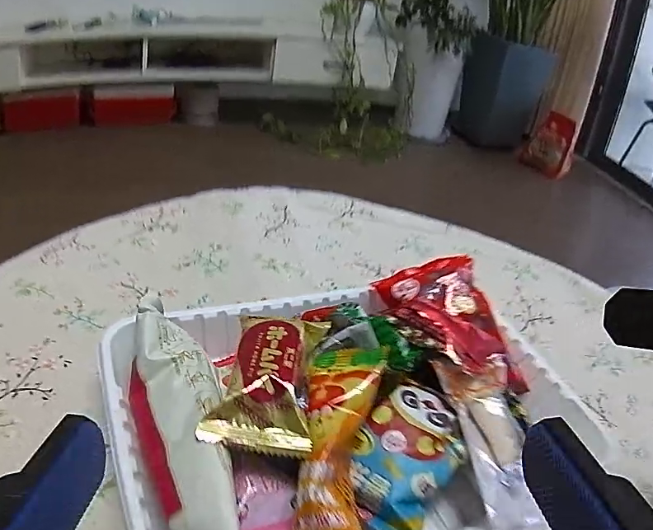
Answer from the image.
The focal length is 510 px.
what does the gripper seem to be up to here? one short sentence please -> it seems to be reaching over a tray of packaged snacks, probably to pick one up or put one down.
quick q: the pale long packet at pixel (180, 433) under 0.34 m from the cam? Answer yes or no. -> Yes
Say which is more distant from the camera: the point at (550, 155) or the orange packet at pixel (329, 499). -> Seen from the camera, of the point at (550, 155) and the orange packet at pixel (329, 499) the further one is the point at (550, 155).
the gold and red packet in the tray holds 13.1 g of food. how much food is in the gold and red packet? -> 13.1 g
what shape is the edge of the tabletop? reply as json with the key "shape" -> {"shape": "rounded"}
In three-dimensional space, how far apart are the point at (157, 227) and the orange packet at pixel (329, 499)? -> The point at (157, 227) and the orange packet at pixel (329, 499) sit about 0.29 m from each other.
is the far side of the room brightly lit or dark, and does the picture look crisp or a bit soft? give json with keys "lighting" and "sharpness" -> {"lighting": "brightly lit", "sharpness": "a bit soft"}
